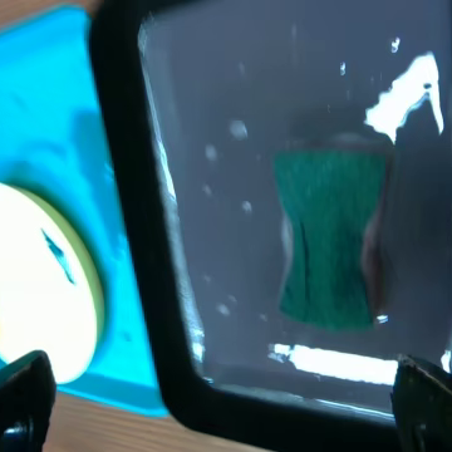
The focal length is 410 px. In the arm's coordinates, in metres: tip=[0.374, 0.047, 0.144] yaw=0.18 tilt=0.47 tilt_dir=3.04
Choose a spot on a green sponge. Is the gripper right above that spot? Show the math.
Green sponge: pixel (328, 239)
Going straight down, the gripper lands at: (333, 228)
Offset right in the picture ≈ -0.002 m
Offset up in the picture ≈ -0.006 m
Picture right, in the arm's axes = (cos(yaw), sin(yaw)) = (cos(0.18), sin(0.18)) = (0.984, 0.179)
Picture up, in the arm's axes = (-sin(yaw), cos(yaw)) = (-0.179, 0.984)
Move = offset right × picture right + offset up × picture up = -0.002 × (0.984, 0.179) + (-0.006) × (-0.179, 0.984) = (-0.001, -0.006) m
Target = tip + move = (0.374, 0.047) + (-0.001, -0.006) = (0.373, 0.041) m
Length of the move = √((-0.001)² + (-0.006)²) = 0.006 m
Lined up (within 0.02 m)? 0.006 < 0.02, so yes
